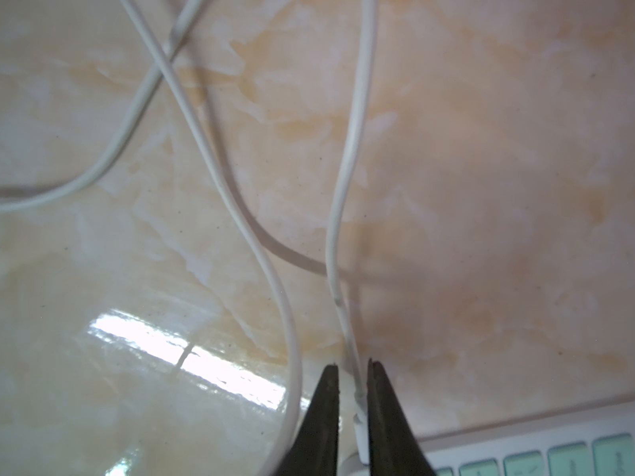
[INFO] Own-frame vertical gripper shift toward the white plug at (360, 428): Down
